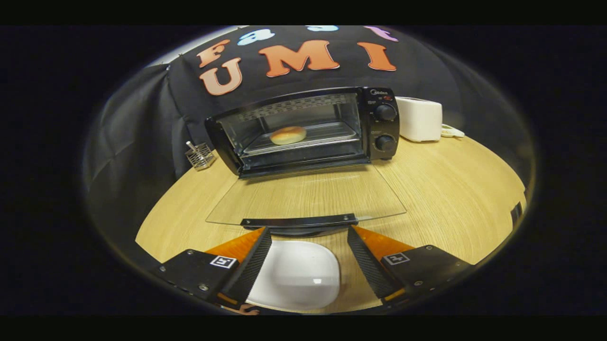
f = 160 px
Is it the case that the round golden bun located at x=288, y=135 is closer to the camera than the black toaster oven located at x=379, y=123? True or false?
False.
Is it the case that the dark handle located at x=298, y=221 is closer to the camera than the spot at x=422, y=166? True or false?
True.
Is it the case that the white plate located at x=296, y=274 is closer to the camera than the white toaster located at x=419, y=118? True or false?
True.
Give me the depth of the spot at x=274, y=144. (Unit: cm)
~30.5 cm.
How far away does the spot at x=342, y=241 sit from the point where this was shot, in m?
~0.171 m.
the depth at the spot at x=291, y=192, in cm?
~26.8 cm.
